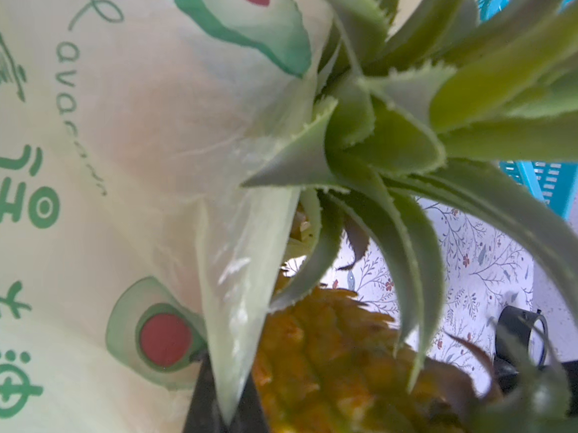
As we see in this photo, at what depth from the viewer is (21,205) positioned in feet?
0.491

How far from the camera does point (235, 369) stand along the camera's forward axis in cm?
8.4

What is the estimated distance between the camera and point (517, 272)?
1.974 ft

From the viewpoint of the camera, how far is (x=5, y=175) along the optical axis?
0.473ft

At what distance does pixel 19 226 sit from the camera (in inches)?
5.94

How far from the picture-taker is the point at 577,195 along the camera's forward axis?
0.700 m
